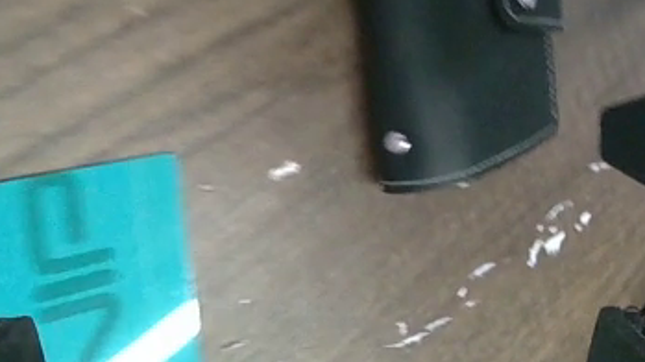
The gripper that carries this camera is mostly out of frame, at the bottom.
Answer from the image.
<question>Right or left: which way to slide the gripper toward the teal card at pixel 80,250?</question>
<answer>left</answer>
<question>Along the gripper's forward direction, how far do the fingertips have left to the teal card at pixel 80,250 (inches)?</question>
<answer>approx. 3.0 in</answer>
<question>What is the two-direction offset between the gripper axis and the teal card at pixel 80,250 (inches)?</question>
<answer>2.3 in left, 1.6 in down</answer>
